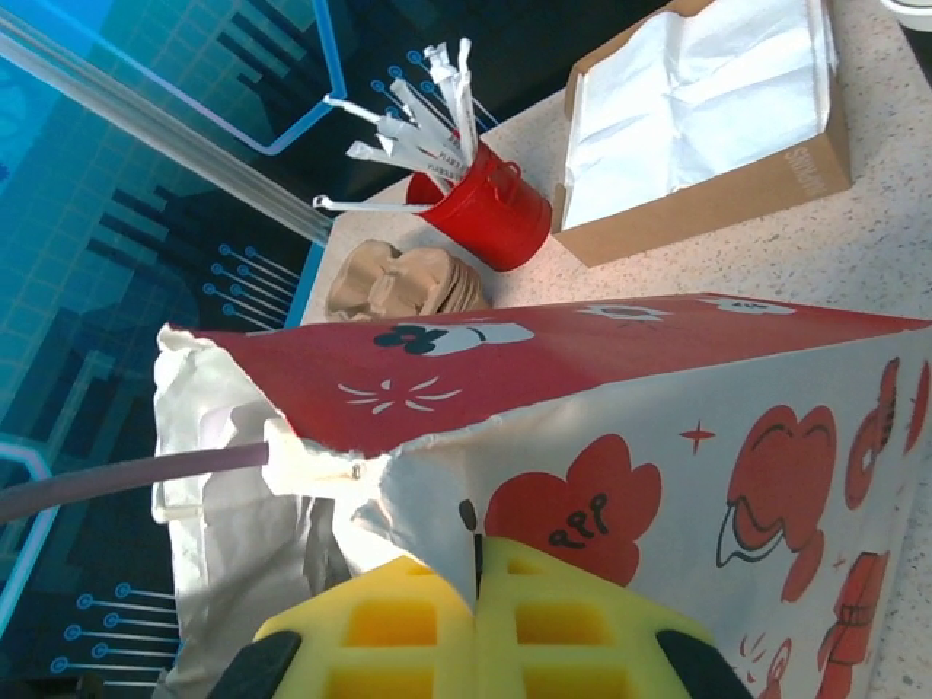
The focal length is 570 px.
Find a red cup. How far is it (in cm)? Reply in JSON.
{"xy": [492, 211], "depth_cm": 52.9}
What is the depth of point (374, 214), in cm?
88.3
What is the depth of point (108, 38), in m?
0.746
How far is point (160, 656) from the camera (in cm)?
77.7
